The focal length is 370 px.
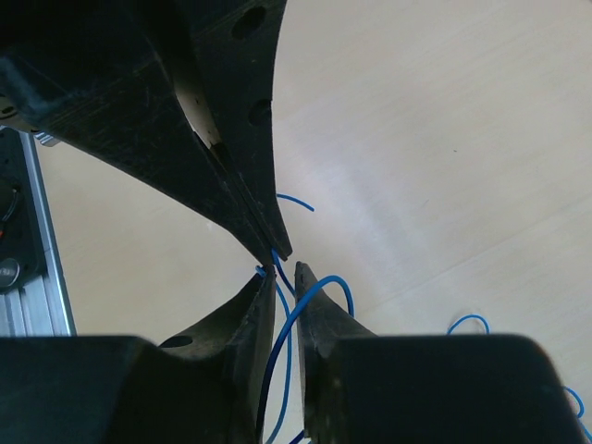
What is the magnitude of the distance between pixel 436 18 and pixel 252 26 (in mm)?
358

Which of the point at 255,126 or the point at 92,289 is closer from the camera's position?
the point at 255,126

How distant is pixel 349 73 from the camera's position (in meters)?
0.360

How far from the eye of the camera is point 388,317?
29.0cm

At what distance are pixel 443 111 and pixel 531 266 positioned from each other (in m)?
0.151

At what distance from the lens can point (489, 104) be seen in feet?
1.049

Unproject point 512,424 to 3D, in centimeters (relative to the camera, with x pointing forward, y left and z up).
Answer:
(2.9, -1.7, -1.6)

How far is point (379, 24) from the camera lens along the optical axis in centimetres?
36.8

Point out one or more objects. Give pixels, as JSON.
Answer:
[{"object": "blue wire", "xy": [335, 279]}]

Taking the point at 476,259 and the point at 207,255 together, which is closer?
the point at 476,259

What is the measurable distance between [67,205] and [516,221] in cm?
43.5

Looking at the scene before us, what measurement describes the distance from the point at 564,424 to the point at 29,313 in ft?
1.482

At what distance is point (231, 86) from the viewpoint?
0.275 ft

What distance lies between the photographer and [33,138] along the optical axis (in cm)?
42.9

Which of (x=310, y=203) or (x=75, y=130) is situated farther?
(x=310, y=203)

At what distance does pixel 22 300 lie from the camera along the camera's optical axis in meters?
0.372

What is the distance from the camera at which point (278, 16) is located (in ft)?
0.244

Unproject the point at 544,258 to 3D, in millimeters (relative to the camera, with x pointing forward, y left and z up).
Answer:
(277, -189, -26)
